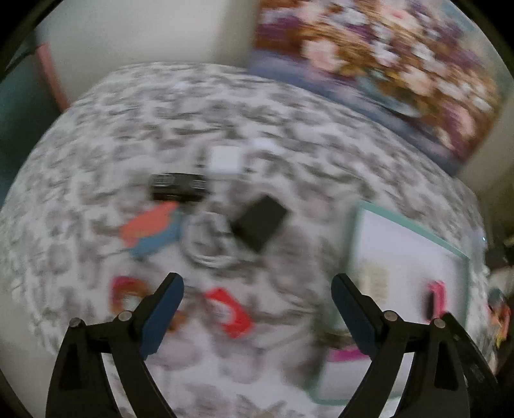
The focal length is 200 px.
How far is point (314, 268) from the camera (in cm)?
20.5
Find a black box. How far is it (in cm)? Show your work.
Pixel: (259, 222)
Edge pixels: (242, 241), (277, 200)
Span in pixels = √((277 − 242)² + (241 − 200)²) = 54 px
Actual span ≈ 5.6 cm
Depth = focal length × actual span / span in pixels = 200 × 5.6 / 54 = 20.7 cm
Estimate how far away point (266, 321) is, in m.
0.18
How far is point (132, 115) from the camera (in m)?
0.28
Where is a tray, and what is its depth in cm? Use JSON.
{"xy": [414, 235], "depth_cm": 21.7}
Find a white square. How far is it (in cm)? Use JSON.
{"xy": [225, 159], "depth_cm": 22.2}
